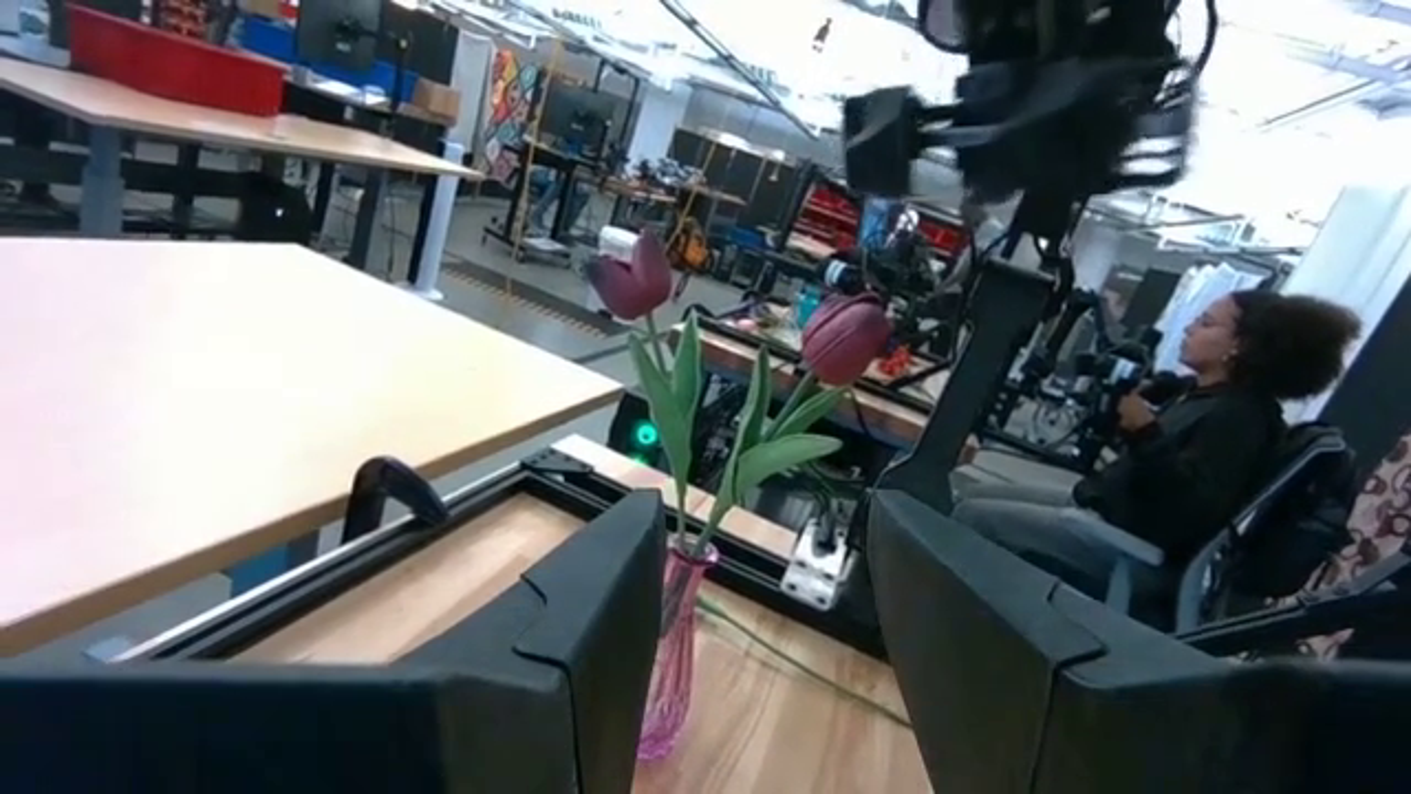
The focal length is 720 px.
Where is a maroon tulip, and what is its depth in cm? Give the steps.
Pixel: (849, 327)
Opposite edges: (811, 370), (878, 303)
Size in the image = √((878 - 811)² + (370 - 303)²) = 95 px
Actual size ≈ 4.6 cm
Distance from the camera = focal length × actual size / size in the image = 720 × 4.6 / 95 = 34.9 cm
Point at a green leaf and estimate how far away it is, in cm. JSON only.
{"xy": [781, 453], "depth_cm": 38.3}
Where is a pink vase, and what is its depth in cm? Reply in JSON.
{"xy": [669, 695], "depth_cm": 46.5}
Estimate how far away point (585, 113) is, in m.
5.446
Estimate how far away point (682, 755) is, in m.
0.482
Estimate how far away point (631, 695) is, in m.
0.081
